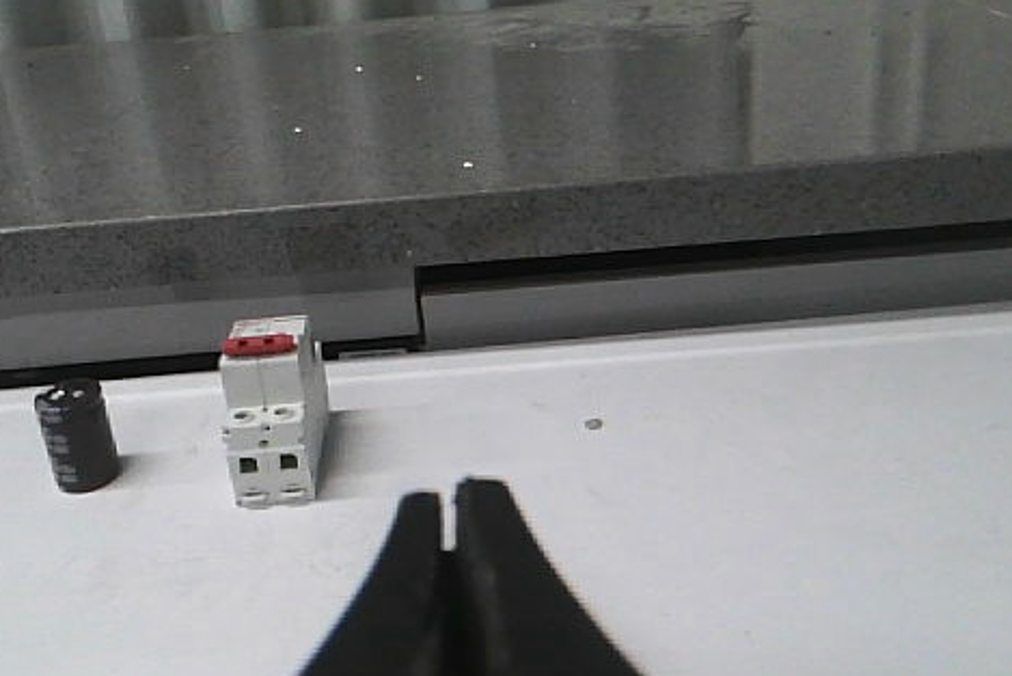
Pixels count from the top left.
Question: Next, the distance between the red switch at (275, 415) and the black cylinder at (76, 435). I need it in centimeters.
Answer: 9.9

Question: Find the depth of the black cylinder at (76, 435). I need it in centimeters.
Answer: 48.8

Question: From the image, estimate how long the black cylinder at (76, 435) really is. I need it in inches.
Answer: 2.1

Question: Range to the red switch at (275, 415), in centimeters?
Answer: 46.2

